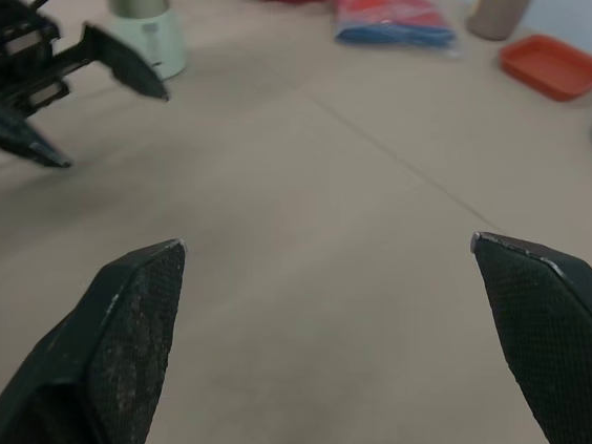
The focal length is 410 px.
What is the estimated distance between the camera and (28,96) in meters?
0.251

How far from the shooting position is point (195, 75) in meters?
0.471

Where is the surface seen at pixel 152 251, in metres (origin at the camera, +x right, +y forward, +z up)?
(-0.031, 0.089, -0.006)

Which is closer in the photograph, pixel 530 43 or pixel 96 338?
pixel 96 338

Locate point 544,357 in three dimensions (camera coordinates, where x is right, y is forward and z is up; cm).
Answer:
(4.4, 7.2, -2.4)

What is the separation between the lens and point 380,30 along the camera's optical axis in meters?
0.521

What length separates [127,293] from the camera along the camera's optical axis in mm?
69

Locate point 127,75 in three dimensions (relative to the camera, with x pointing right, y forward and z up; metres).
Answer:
(-0.113, 0.270, 0.098)

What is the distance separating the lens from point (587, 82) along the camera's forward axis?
496 millimetres

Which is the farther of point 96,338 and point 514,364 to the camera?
point 514,364

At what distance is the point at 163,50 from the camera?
0.443 m

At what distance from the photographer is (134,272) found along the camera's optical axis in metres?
0.074

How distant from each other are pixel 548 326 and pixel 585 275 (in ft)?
0.035

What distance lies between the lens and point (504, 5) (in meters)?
0.530

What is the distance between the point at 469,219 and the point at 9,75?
13.64 inches

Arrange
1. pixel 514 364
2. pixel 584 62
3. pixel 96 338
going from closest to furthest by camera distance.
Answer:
pixel 96 338
pixel 514 364
pixel 584 62

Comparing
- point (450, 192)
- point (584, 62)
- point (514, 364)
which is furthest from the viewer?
point (584, 62)

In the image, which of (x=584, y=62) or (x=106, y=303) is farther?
(x=584, y=62)

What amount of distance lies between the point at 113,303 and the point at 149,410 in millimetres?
23

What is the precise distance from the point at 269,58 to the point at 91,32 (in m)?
0.274

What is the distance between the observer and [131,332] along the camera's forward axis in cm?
6.8

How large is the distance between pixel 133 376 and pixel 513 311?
0.237 feet

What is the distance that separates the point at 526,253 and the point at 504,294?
12mm
